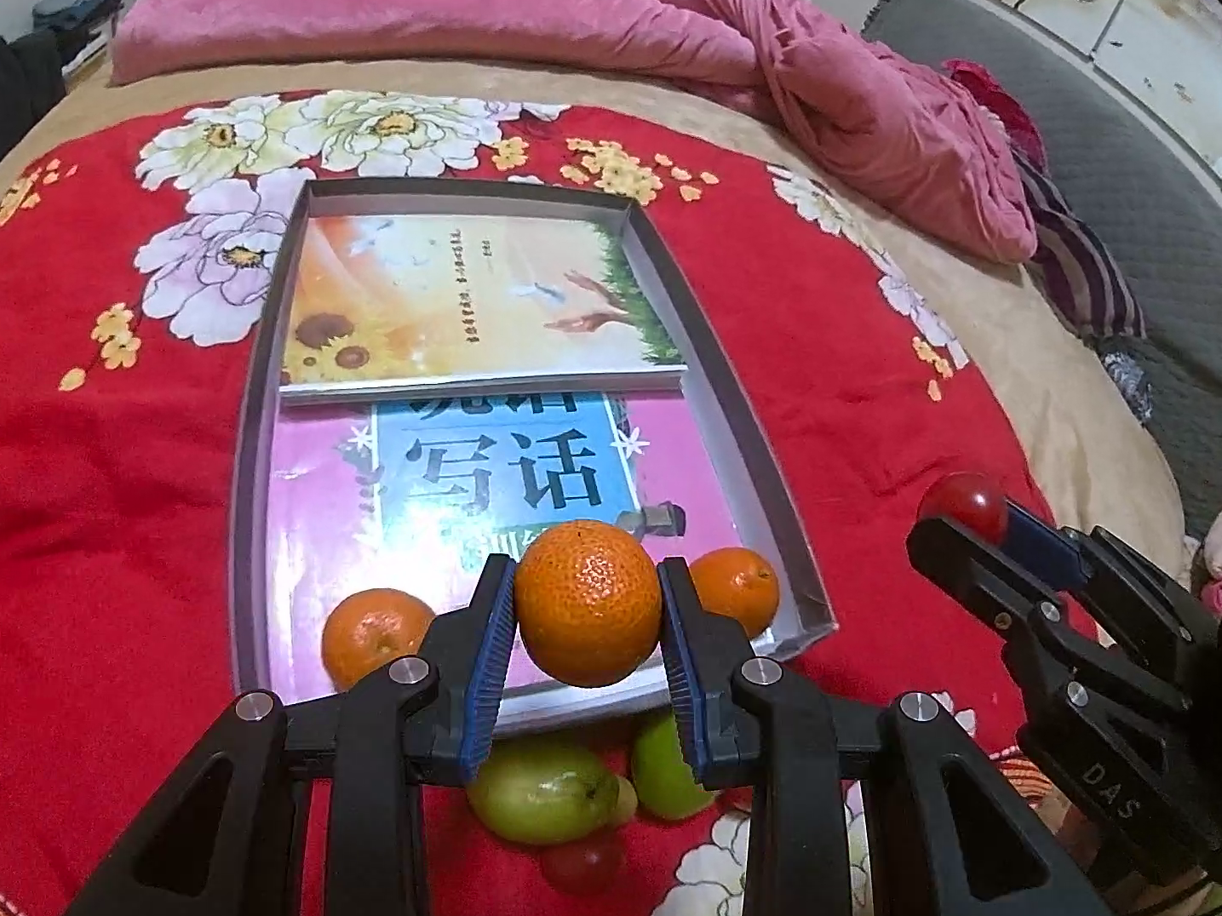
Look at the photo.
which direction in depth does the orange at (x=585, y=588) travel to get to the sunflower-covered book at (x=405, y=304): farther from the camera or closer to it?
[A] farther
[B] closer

A

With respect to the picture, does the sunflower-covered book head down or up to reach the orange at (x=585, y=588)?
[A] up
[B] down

B

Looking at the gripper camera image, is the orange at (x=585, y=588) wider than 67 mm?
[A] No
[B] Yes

A

